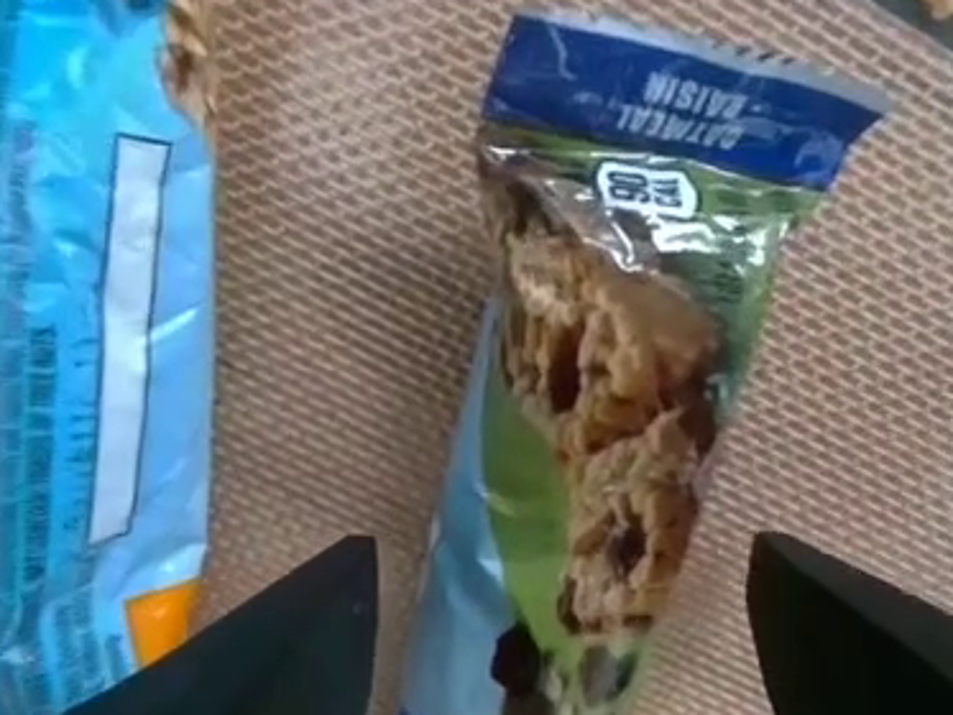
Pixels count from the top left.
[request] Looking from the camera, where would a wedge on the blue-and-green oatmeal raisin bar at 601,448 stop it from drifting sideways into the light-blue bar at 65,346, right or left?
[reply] left
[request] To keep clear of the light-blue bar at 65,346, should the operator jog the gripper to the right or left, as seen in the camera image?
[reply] right
